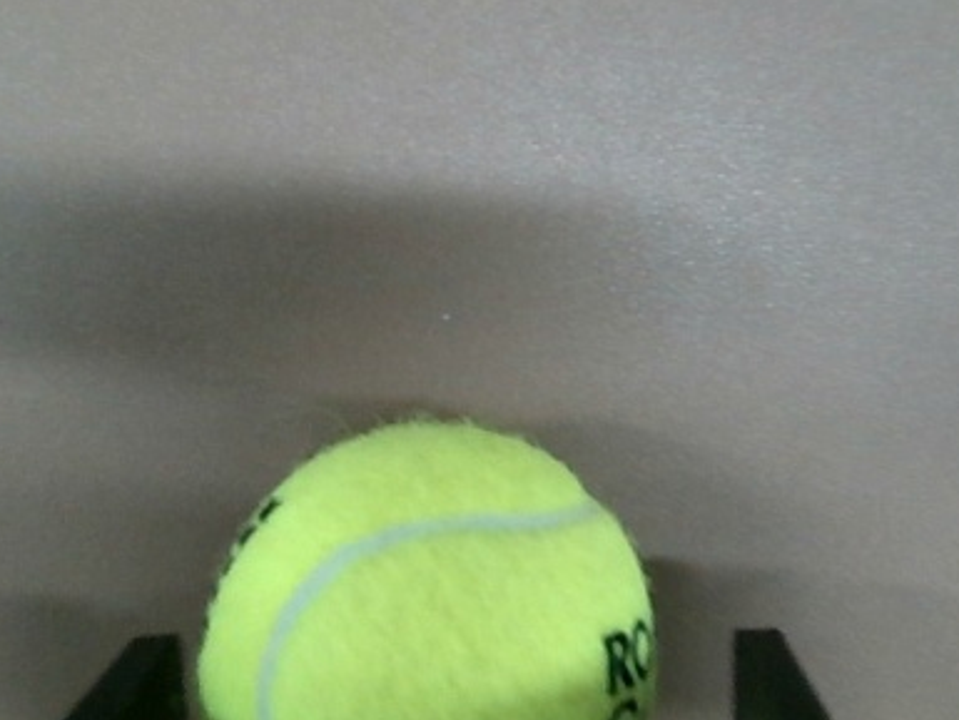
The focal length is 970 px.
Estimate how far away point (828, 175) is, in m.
0.176
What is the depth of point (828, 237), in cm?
17.7
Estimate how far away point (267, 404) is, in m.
0.174
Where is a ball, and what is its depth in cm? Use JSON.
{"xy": [427, 663], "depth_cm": 12.8}
